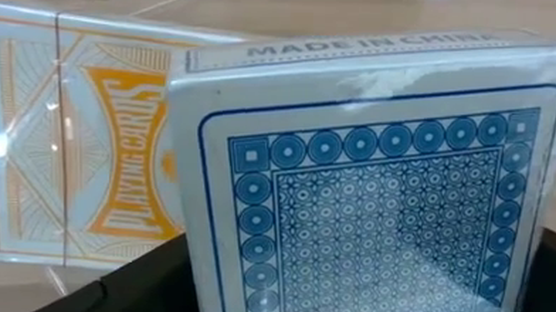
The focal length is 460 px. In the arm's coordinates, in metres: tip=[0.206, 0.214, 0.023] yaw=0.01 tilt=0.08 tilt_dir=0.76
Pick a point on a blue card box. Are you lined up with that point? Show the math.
Blue card box: pixel (372, 226)
Spot straight below the gripper: (360, 239)
Error right in the picture ≈ -0.002 m
Error up in the picture ≈ 0.017 m
Picture right, in the arm's axes = (cos(yaw), sin(yaw)) = (cos(0.01), sin(0.01)) = (1.000, 0.010)
Picture up, in the arm's axes = (-sin(yaw), cos(yaw)) = (-0.010, 1.000)
Move = error right × picture right + error up × picture up = -0.002 × (1.000, 0.010) + 0.017 × (-0.010, 1.000) = (-0.002, 0.017) m
Goal = tip + move = (0.206, 0.214) + (-0.002, 0.017) = (0.204, 0.231) m
Length of the move = √((-0.002)² + 0.017²) = 0.017 m
Lined up (within 0.02 m)? 0.017 < 0.02, so yes
